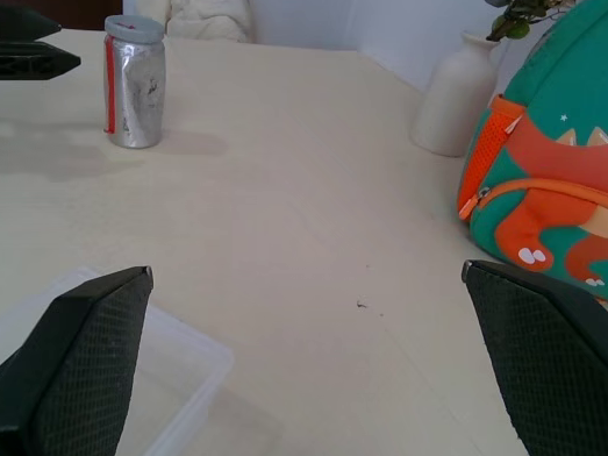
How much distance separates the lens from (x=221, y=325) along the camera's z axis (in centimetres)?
28.5

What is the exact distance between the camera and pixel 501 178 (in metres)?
0.402

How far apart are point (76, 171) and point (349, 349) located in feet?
0.883

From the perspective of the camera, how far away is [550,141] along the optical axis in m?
0.380

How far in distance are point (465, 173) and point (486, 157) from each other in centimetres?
2.6

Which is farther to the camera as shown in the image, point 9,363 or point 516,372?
point 516,372

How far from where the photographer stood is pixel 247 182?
0.430 m

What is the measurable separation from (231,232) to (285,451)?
180 mm

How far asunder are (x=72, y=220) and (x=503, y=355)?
32.0cm

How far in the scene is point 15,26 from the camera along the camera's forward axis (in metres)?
0.366

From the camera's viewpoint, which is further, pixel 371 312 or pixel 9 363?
pixel 371 312

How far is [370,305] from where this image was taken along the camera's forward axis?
13.13 inches

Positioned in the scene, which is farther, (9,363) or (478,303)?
(478,303)

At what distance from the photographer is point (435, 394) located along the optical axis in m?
0.281

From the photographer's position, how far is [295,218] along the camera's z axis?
0.401 metres

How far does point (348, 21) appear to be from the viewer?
3.072 feet

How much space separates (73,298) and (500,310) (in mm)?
78

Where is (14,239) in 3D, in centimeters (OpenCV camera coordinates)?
(-19.8, 0.7, 30.2)

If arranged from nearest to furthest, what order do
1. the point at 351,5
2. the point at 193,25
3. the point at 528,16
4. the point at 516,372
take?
the point at 516,372 → the point at 528,16 → the point at 351,5 → the point at 193,25

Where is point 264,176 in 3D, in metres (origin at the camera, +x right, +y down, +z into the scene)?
(-0.039, -0.050, 0.446)

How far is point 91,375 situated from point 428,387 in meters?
0.253

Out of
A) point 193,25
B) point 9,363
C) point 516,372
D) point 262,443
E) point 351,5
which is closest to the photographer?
point 9,363

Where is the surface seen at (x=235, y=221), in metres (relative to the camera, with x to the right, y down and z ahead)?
(-0.057, -0.006, 0.377)
